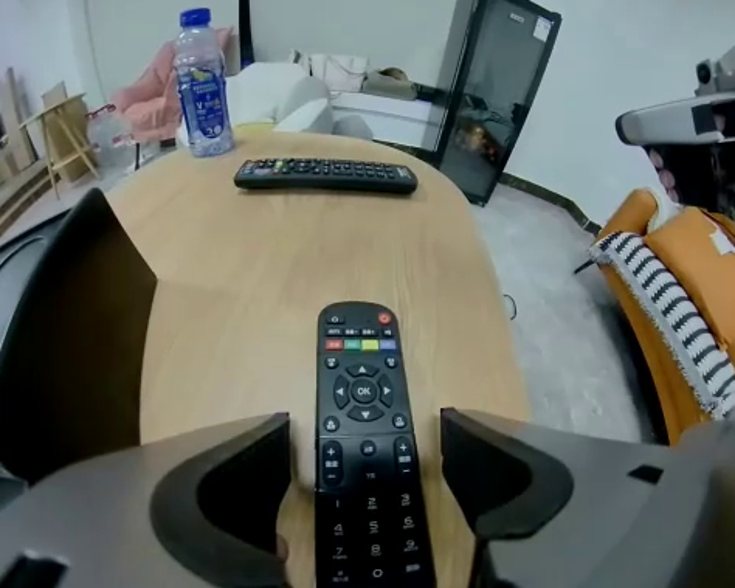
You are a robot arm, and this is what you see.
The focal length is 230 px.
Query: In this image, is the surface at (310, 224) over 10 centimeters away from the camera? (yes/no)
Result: Yes
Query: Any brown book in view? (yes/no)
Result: No
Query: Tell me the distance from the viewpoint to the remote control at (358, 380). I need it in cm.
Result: 11.3 centimeters
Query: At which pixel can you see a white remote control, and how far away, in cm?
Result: Not in this picture
